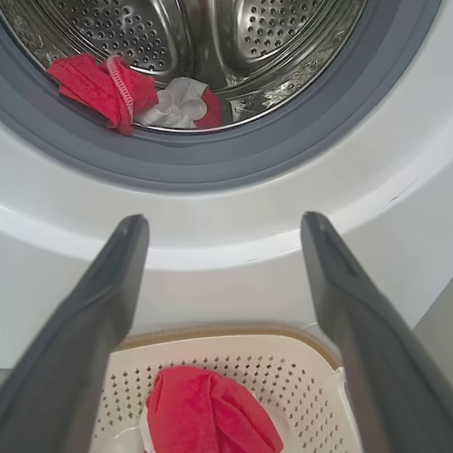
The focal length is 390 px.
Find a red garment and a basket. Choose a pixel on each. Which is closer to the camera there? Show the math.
Red garment: pixel (210, 425), depth ≈ 40.3 cm
Basket: pixel (278, 364), depth ≈ 46.3 cm
Comparison: 40.3 < 46.3
Closer: red garment
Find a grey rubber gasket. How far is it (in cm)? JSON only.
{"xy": [153, 160], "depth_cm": 33.0}
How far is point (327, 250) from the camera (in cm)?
9.0
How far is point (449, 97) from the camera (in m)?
0.300
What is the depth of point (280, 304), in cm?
42.8
